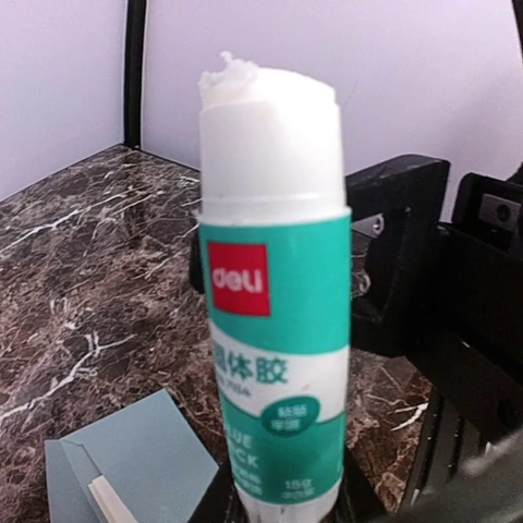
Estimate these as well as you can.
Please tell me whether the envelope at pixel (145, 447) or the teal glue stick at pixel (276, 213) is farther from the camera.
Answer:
The envelope.
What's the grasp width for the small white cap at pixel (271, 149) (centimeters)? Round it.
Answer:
2 centimeters.
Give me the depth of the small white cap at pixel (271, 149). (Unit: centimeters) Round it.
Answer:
5 centimeters.
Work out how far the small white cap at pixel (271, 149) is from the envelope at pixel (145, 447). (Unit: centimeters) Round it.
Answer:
31 centimeters.
